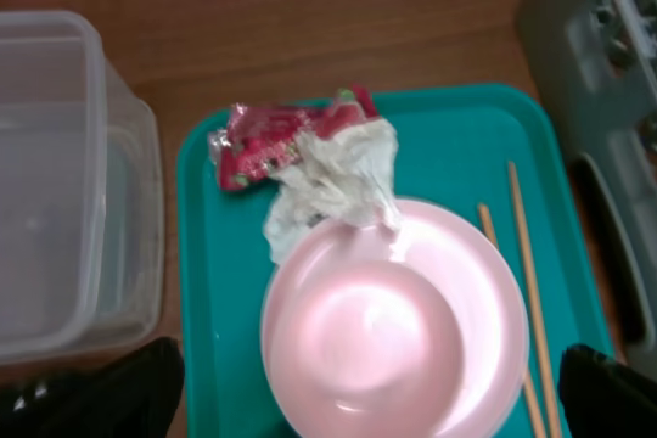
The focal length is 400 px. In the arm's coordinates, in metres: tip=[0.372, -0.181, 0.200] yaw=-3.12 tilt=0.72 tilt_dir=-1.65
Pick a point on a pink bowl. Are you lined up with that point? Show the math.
Pink bowl: pixel (365, 370)
Where the gripper would land if it went straight down: (346, 335)
Gap right in the image ≈ 0.014 m
Gap up in the image ≈ -0.023 m
Image right, in the arm's axes = (cos(yaw), sin(yaw)) = (cos(-3.12), sin(-3.12)) = (-1.000, -0.022)
Image up, in the arm's axes = (-sin(yaw), cos(yaw)) = (0.022, -1.000)
Move = gap right × image right + gap up × image up = 0.014 × (-1.000, -0.022) + (-0.023) × (0.022, -1.000) = (-0.015, 0.023) m
New position = tip + move = (0.372, -0.181) + (-0.015, 0.023) = (0.357, -0.158) m
Distance to move = √((-0.015)² + 0.023²) = 0.027 m
Lined up (within 0.02 m)? 0.027 ≥ 0.02, so no
